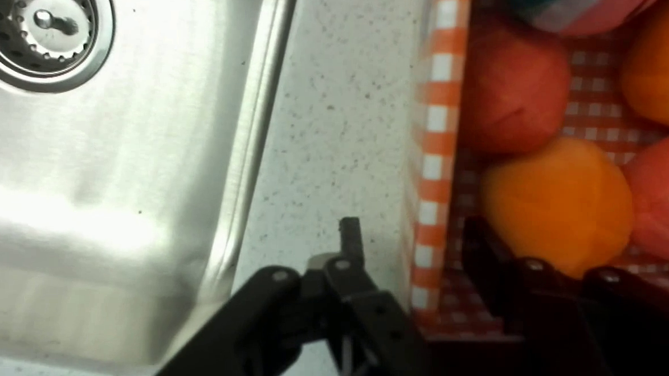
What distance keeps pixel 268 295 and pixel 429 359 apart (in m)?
0.05

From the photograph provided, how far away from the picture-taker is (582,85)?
189 mm

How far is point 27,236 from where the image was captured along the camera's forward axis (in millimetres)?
330

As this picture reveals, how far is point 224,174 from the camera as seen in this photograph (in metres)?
0.33

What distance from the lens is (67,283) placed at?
31.5 centimetres

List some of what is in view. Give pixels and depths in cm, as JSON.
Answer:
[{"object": "orange toy", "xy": [565, 206], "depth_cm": 16.0}]

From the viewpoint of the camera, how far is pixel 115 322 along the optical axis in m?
0.28

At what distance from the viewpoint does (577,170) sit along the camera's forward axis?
161 millimetres

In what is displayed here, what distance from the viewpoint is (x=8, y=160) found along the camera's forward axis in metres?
0.33

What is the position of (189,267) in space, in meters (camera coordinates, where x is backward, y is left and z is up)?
(-0.339, 0.118, -0.065)

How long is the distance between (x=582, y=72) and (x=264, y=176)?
15.1 centimetres

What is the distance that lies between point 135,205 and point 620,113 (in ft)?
1.09

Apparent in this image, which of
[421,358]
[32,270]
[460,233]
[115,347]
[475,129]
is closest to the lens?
[421,358]

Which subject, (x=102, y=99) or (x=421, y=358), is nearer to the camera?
(x=421, y=358)

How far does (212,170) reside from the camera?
13.01 inches

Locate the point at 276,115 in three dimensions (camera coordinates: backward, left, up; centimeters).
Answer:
(-18.5, 2.6, 3.2)

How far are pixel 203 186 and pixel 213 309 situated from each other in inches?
3.75

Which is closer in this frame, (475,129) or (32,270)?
(475,129)
